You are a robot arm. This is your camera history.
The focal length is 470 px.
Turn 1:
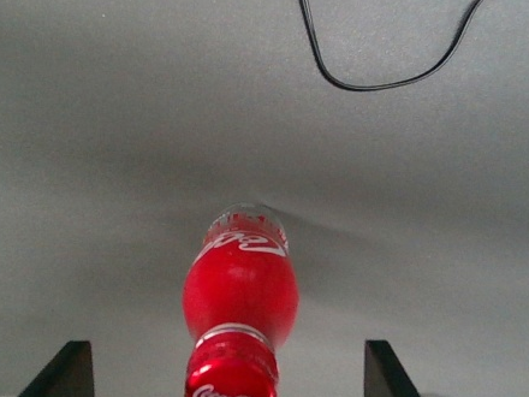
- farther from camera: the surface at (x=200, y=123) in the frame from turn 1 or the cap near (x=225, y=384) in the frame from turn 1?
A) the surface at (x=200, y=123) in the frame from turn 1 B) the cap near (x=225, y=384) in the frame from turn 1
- A
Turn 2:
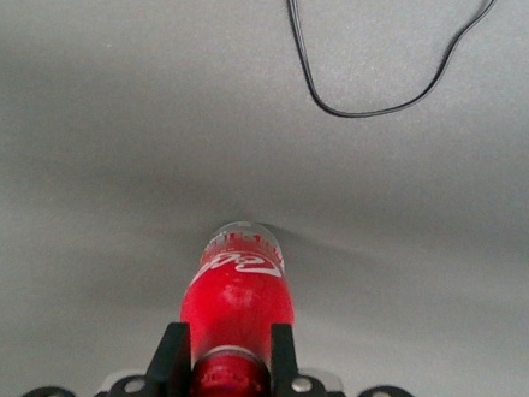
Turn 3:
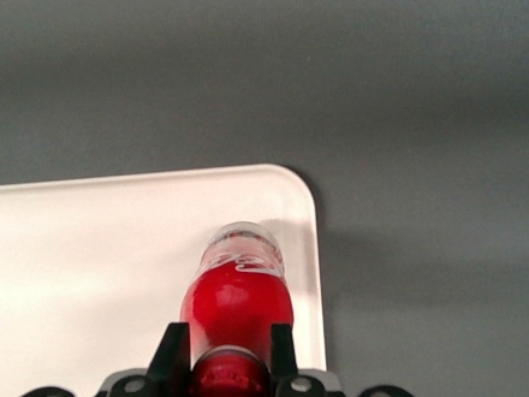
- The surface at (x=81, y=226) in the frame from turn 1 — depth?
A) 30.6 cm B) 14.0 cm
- A
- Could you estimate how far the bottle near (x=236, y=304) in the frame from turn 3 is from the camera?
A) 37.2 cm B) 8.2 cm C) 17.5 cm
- C
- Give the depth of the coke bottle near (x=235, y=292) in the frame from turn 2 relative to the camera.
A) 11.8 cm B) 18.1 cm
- B
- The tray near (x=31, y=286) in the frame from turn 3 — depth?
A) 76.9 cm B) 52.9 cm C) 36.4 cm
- C
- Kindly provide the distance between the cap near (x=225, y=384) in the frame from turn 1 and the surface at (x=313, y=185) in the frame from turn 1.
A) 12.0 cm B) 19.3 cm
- B
